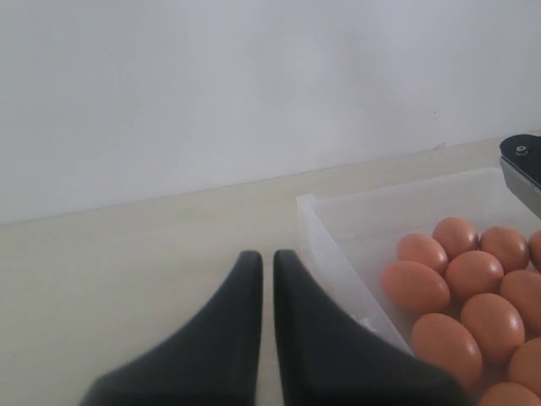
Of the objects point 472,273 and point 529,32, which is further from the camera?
point 529,32

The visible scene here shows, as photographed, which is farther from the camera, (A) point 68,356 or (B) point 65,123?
(B) point 65,123

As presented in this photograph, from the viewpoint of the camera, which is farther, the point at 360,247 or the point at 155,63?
the point at 155,63

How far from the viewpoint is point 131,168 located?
0.588 meters

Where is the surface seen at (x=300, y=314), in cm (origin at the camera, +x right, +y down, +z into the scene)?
(0.6, 2.6, 8.3)

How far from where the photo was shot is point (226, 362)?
6.2cm

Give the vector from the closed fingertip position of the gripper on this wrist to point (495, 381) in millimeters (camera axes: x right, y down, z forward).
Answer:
(144, 94, 149)

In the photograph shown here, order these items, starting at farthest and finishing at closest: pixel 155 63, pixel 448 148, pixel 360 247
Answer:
pixel 448 148 > pixel 155 63 > pixel 360 247

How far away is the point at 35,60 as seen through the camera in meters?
0.507

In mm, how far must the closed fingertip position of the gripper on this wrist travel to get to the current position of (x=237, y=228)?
400

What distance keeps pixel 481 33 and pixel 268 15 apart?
31.4 cm

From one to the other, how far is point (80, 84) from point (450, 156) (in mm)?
529

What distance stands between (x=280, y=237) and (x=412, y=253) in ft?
0.527

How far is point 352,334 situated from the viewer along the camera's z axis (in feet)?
0.242

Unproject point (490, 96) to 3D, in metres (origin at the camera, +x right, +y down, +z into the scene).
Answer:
(0.344, -0.137, 0.651)

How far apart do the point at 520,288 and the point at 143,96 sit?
46.5 centimetres

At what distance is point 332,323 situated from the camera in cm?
7.8

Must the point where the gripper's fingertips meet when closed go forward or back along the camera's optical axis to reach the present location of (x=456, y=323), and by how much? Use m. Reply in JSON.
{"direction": "forward", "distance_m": 0.167}

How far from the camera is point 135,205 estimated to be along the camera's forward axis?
0.612 m

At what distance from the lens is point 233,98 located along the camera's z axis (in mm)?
573

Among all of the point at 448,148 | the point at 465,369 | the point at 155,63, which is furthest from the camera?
the point at 448,148

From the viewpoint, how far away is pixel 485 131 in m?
0.677

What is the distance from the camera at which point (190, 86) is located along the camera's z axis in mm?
555

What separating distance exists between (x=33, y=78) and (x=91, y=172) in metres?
0.137

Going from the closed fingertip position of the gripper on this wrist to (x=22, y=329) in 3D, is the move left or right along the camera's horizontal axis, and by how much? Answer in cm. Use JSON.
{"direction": "left", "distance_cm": 23.4}

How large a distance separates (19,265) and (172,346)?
52.0 cm

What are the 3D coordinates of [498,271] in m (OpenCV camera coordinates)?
(0.180, 0.068, 0.331)
